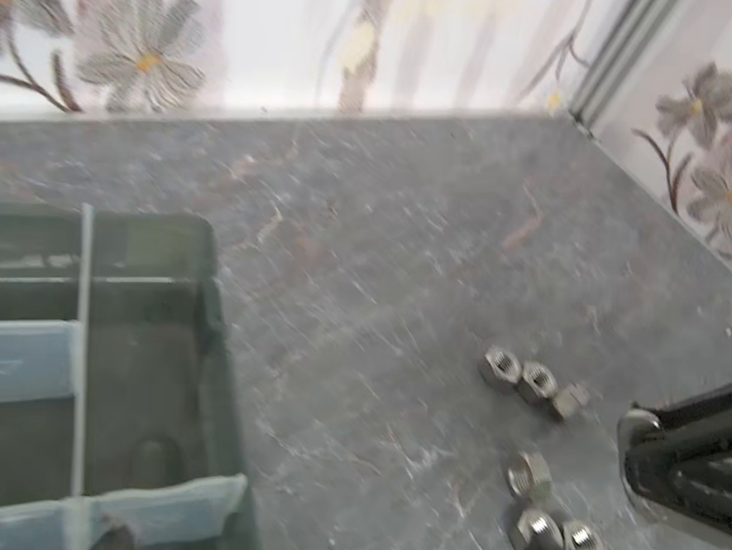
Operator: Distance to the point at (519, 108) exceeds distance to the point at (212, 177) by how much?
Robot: approximately 31.8 centimetres
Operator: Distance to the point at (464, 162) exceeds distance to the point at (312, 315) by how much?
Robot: approximately 19.0 centimetres
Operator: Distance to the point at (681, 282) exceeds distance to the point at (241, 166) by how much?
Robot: approximately 12.2 centimetres
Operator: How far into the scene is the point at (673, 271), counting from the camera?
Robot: approximately 55.2 centimetres
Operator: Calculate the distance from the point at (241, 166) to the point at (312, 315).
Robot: approximately 13.8 centimetres
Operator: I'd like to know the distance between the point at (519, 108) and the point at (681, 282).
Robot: approximately 28.8 centimetres
